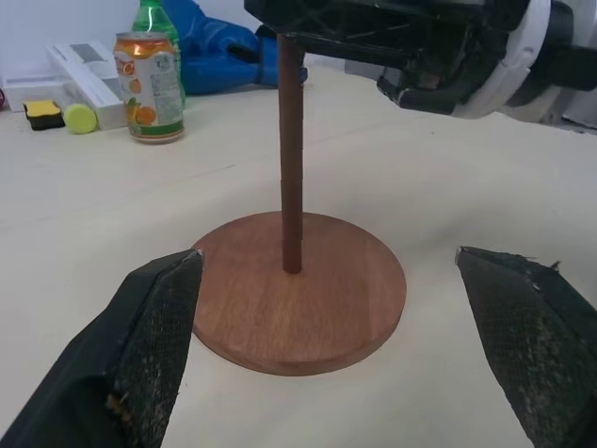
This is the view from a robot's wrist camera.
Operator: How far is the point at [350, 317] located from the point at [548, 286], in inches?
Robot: 5.4 in
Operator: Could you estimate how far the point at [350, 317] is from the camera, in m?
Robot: 0.199 m
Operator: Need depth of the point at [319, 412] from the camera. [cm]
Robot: 16.3 cm
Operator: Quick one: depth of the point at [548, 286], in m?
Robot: 0.069 m
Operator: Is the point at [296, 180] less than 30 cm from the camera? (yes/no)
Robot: yes
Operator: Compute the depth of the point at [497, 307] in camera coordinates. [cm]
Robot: 8.2 cm
